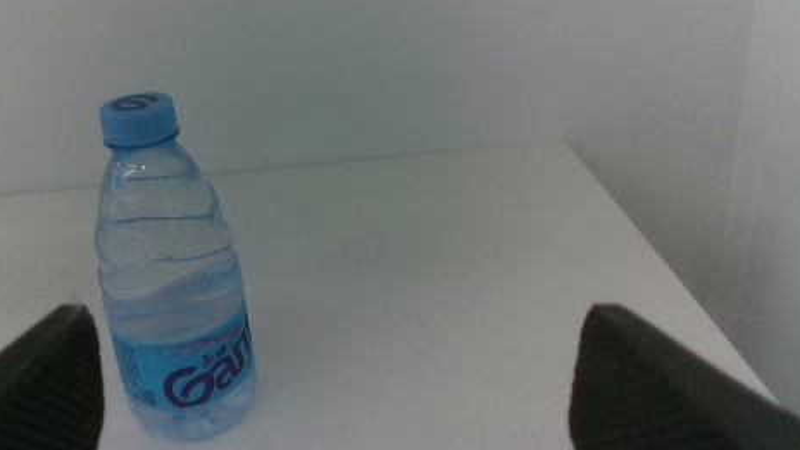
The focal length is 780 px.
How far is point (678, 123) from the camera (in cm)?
65.0
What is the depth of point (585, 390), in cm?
11.5
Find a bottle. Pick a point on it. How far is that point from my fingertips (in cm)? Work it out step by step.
Where the fingertips would meet: pixel (333, 369), depth ≈ 11.9 cm
Bottle: pixel (168, 261), depth ≈ 34.3 cm
Ahead = object depth − fingertip depth = 34.3 − 11.9 = 22.4 cm
Right of the fingertips ≈ -5.9 cm
Down from the fingertips ≈ 1.3 cm
Straight-line distance = √(ahead² + right² + down²) = √(22.4² + (-5.9)² + 1.3²) = 23.2 cm
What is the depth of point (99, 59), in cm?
62.9
